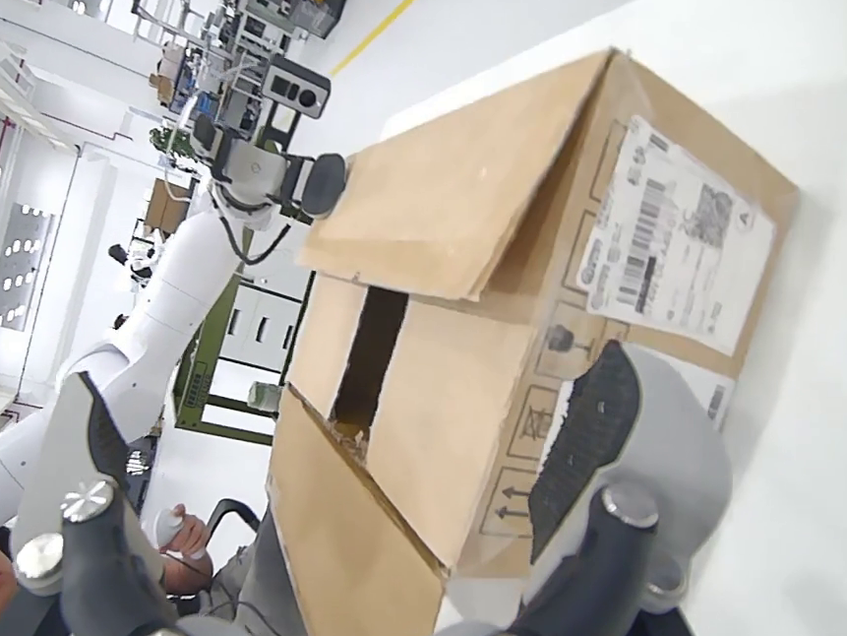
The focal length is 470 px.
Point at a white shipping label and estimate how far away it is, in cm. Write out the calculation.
Location: (675, 227)
Edges: (651, 329), (707, 167)
Span in the image = sqrt((707 - 651)^2 + (329 - 167)^2) = 171 px
True span ≈ 8.0 cm
Depth = focal length * true span / span in the image = 470 * 8.0 / 171 = 22.0 cm
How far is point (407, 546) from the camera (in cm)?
24.0
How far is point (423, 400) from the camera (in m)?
0.25
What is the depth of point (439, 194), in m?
0.26
